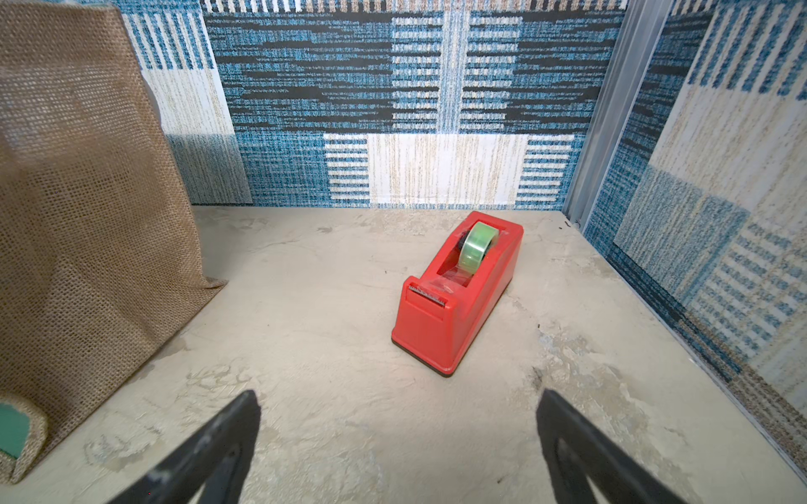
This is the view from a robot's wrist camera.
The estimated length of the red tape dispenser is 15 cm.
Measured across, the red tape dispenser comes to 7 cm.
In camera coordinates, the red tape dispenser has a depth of 21 cm.
